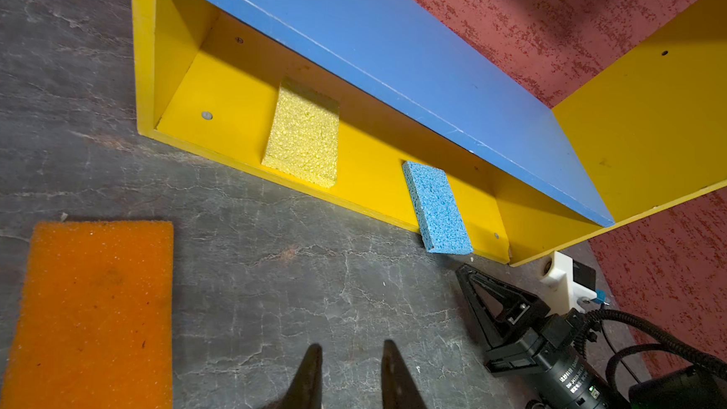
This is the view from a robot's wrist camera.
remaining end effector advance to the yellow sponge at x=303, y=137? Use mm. 231 mm
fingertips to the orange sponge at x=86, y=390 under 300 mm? Yes
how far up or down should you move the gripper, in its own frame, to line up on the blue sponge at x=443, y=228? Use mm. 107 mm down
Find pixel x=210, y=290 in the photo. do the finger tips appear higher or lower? Lower
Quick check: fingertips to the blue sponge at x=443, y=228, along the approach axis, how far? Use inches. 9.4 in
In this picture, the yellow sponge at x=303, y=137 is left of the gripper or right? Left
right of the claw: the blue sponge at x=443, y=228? Yes
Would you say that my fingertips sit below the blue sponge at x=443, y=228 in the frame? Yes
